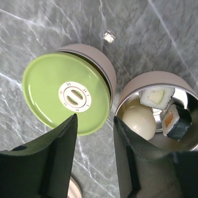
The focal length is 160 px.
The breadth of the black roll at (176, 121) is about 4.0 centimetres.
